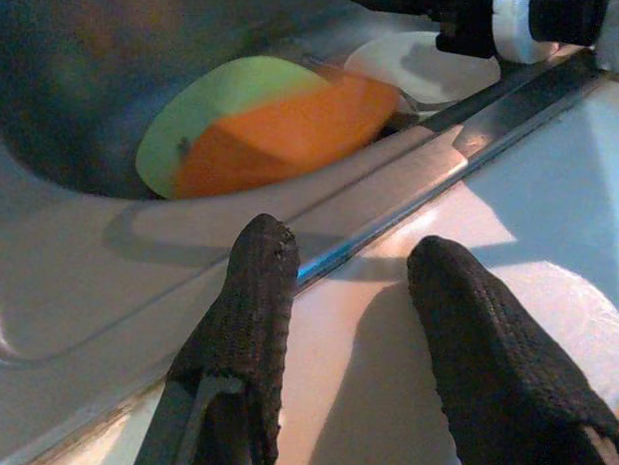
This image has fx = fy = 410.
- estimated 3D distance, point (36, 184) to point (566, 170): 18.3 centimetres.
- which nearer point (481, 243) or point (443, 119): Point (481, 243).
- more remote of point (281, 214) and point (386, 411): Point (281, 214).
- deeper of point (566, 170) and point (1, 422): Point (566, 170).
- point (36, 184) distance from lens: 13.9 centimetres.
